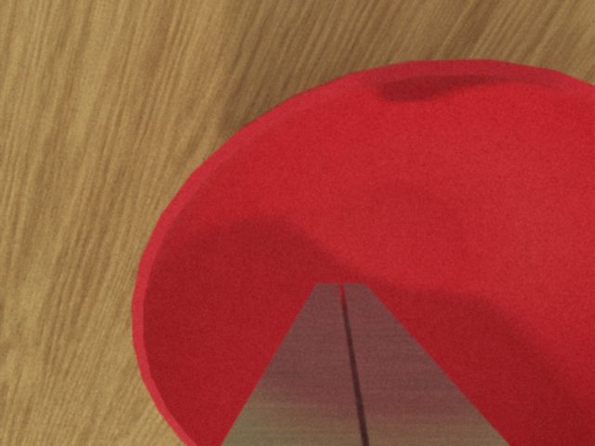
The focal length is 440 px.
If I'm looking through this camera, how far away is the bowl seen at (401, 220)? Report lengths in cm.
16 cm
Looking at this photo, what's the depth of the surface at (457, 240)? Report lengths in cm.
16 cm
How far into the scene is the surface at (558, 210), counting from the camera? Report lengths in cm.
14 cm
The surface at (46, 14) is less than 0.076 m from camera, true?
no
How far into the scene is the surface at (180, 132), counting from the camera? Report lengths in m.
0.15 m
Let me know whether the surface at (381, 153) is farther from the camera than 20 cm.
no
